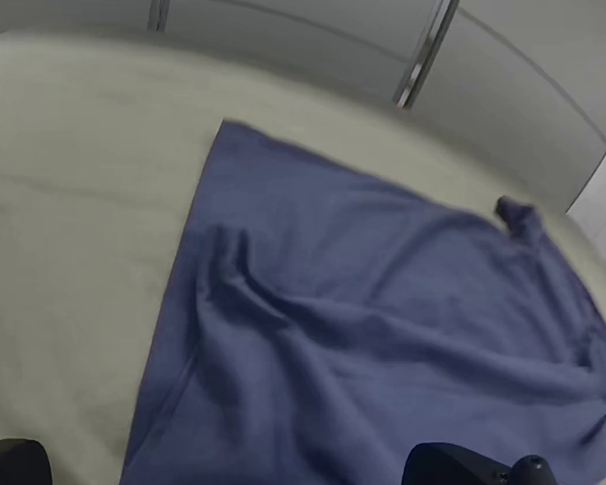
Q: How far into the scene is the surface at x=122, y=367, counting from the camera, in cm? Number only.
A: 12.4
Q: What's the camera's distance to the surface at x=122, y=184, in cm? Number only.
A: 21.2
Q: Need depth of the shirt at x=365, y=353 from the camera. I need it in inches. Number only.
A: 7.0
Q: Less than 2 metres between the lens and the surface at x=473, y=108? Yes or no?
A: Yes
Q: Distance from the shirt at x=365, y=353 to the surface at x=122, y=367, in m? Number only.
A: 0.128
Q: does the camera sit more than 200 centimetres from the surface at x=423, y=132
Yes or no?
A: No
